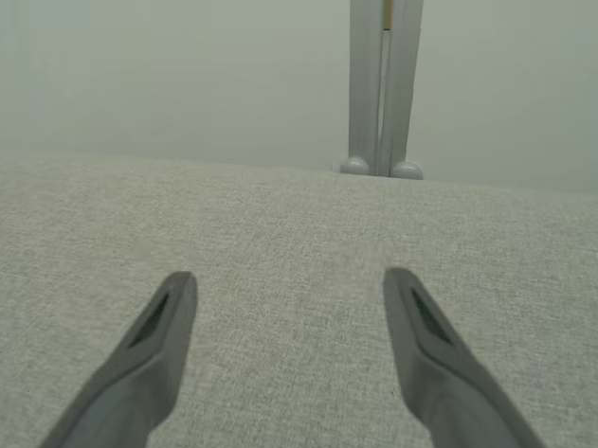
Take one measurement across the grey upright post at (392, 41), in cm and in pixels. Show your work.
Real size ≈ 7.6 cm
Opposite edges: (350, 40), (419, 43)
Size in the image = sqrt((419 - 350)^2 + (43 - 40)^2) = 69 px
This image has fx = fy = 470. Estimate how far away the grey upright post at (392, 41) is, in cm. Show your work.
Depth = focal length * real size / size in the image = 470 * 7.6 / 69 = 51.8 cm
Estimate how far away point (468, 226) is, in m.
0.250
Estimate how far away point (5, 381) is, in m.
0.183
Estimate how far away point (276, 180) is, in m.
0.321
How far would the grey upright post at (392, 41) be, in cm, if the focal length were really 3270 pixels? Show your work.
Depth = focal length * real size / size in the image = 3270 * 7.6 / 69 = 360.2 cm
